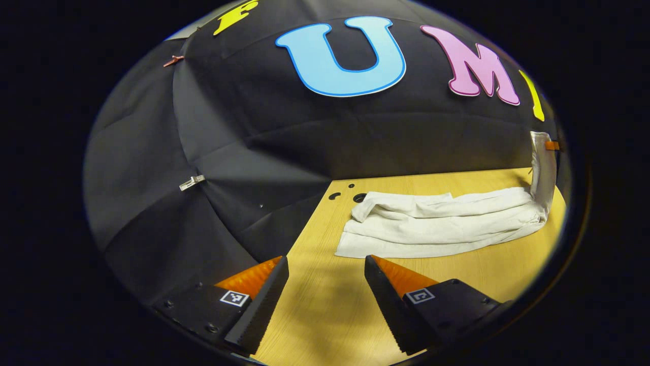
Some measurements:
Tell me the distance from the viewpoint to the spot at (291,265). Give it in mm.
around 339 millimetres
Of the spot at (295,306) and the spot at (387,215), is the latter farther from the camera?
yes
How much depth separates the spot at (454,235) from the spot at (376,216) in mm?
around 155 millimetres
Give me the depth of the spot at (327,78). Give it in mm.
around 345 millimetres
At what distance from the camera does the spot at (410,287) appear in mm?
around 77 millimetres
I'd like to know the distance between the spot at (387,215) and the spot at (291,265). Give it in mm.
around 278 millimetres
